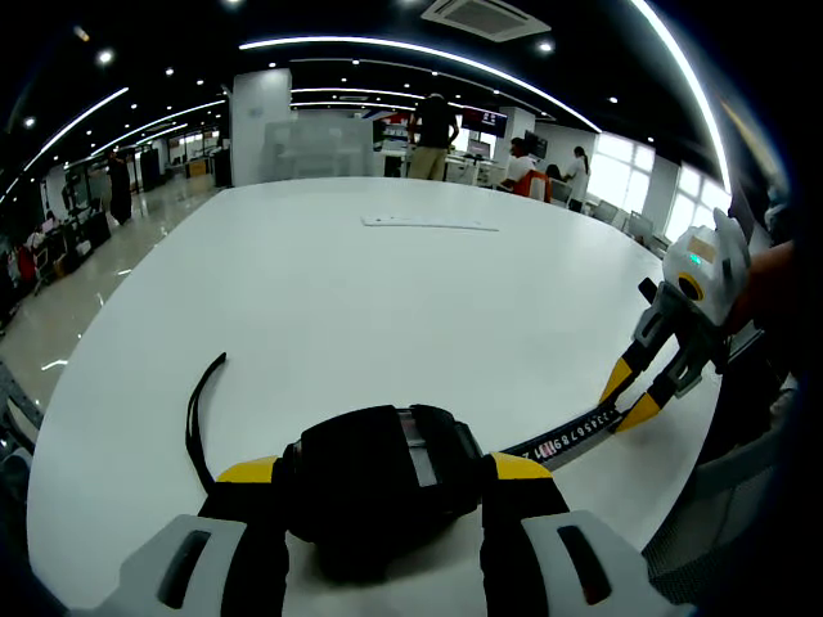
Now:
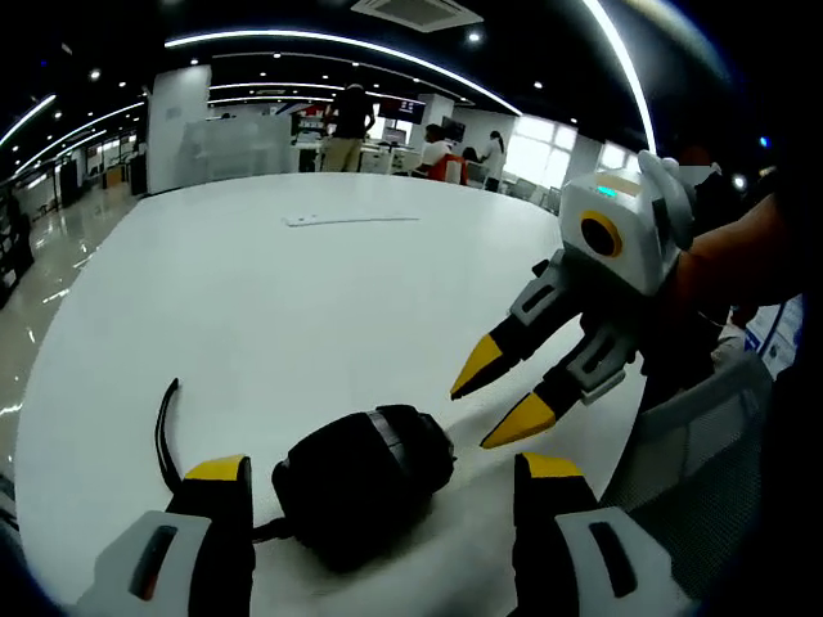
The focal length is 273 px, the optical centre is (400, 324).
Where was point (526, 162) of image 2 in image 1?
[608, 183]
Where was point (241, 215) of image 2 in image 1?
[319, 212]
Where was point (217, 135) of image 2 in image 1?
[301, 136]
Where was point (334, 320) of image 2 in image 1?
[398, 320]
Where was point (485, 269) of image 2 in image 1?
[562, 286]
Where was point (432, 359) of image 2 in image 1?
[494, 373]
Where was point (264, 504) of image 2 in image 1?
hidden
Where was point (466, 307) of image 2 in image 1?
[537, 323]
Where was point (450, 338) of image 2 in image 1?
[517, 353]
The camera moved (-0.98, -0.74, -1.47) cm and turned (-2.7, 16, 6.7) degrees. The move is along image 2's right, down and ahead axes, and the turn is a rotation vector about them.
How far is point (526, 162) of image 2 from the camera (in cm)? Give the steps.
In image 1: (608, 183)
Lens distortion: too large to triangulate
Depth ≈ 485.9 cm
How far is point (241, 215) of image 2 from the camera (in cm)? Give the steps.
In image 1: (319, 212)
Lens distortion: too large to triangulate
Depth ≈ 45.8 cm
